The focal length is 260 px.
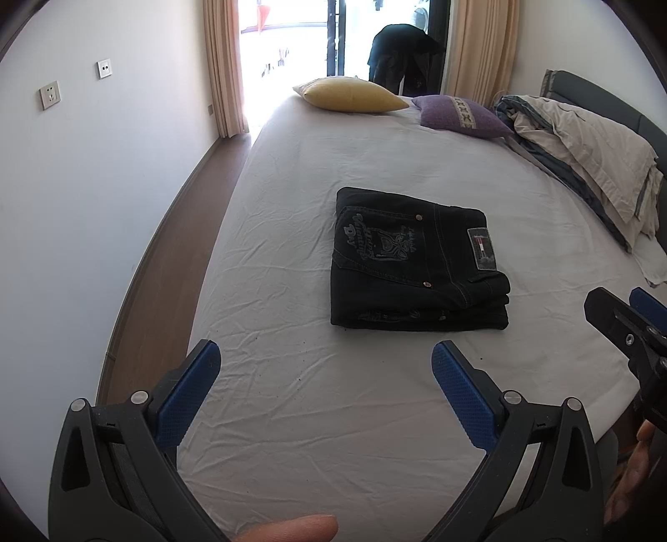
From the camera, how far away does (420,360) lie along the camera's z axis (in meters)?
0.27

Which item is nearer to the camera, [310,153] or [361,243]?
[361,243]

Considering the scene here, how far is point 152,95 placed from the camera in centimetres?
86.0

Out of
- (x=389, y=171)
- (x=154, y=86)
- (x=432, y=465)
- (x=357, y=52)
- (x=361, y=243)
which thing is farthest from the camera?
(x=357, y=52)

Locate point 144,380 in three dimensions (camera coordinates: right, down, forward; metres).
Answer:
(-0.762, 0.453, 0.787)

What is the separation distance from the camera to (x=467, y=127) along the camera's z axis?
2.880ft

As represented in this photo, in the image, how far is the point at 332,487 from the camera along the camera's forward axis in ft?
0.58

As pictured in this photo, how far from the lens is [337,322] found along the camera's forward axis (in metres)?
0.28

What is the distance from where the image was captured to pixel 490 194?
54.9 cm

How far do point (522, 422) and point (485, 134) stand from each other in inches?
48.95

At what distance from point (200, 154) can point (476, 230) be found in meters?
1.85

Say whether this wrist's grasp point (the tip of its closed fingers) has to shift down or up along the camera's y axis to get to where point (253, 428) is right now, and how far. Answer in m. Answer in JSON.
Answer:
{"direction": "down", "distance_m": 0.121}

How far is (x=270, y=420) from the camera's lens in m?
0.22

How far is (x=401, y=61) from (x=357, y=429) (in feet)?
7.82

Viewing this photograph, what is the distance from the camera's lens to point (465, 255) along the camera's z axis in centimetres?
35.5

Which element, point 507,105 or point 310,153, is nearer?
point 310,153

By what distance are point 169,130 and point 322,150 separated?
1.17 meters

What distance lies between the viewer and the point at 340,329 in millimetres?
290

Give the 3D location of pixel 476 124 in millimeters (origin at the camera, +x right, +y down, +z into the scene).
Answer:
(654, -646, 869)

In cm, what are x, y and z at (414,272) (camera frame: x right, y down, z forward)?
(11.8, 0.4, 34.1)

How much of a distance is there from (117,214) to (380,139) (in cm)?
109.7

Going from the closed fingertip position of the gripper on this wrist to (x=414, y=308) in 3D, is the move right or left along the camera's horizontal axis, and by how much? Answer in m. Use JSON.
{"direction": "right", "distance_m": 0.102}

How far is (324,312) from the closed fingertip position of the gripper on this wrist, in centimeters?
17.3

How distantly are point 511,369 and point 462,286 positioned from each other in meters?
0.13

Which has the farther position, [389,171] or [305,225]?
[389,171]

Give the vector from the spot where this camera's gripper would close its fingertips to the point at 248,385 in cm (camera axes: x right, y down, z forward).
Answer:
(-8.3, 8.4, 10.9)

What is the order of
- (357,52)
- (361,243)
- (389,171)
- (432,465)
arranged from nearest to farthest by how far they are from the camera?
(432,465), (361,243), (389,171), (357,52)
